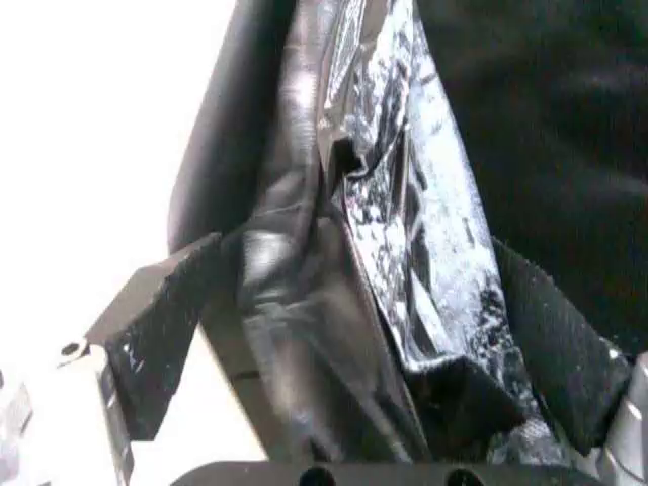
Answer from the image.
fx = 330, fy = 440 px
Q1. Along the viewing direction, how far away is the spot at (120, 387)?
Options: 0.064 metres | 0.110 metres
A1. 0.064 metres

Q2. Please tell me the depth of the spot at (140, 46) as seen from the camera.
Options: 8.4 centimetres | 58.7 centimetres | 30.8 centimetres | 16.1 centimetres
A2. 16.1 centimetres

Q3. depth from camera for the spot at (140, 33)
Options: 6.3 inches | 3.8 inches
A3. 6.3 inches

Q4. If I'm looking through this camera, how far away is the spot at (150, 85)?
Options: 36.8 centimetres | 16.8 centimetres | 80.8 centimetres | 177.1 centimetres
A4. 16.8 centimetres

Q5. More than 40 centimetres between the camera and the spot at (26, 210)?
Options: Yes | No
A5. No

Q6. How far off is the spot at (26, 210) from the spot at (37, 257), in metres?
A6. 0.023 metres

